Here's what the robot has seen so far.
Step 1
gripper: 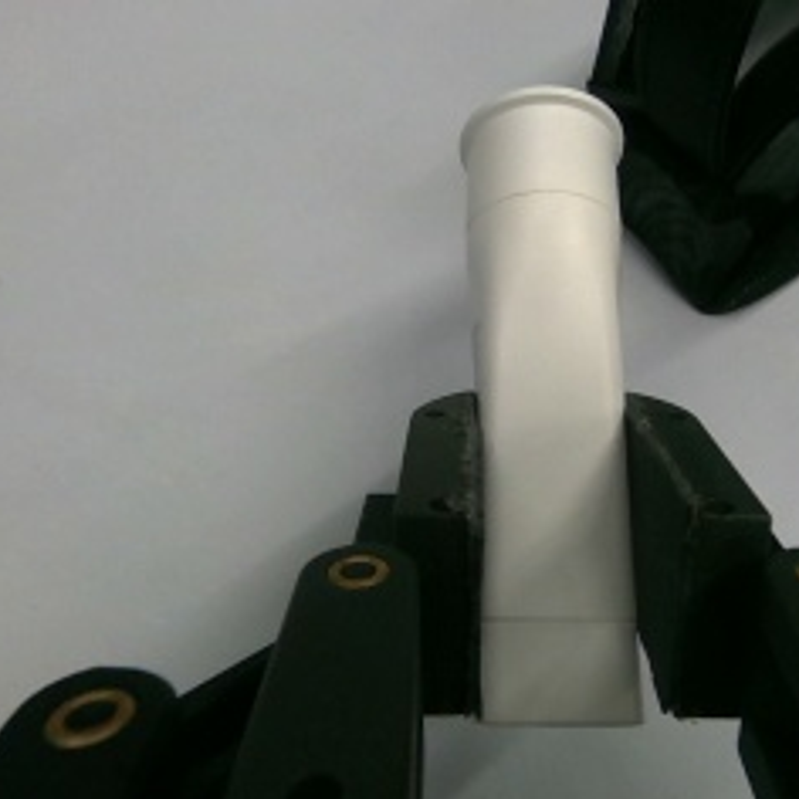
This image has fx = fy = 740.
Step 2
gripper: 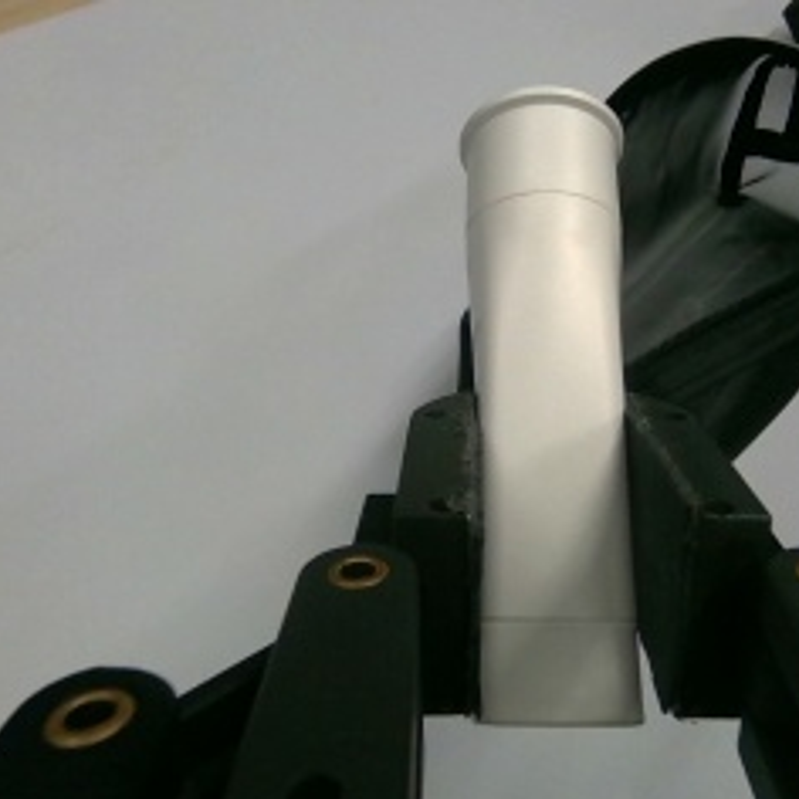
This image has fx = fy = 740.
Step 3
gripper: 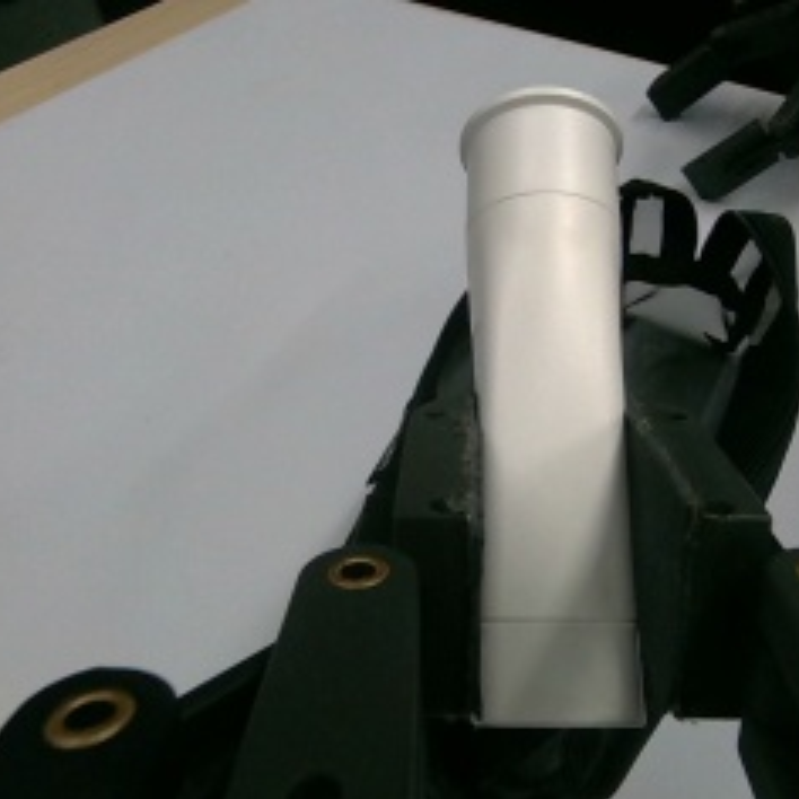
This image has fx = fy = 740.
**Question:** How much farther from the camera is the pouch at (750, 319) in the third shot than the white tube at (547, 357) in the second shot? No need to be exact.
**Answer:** 16 cm.

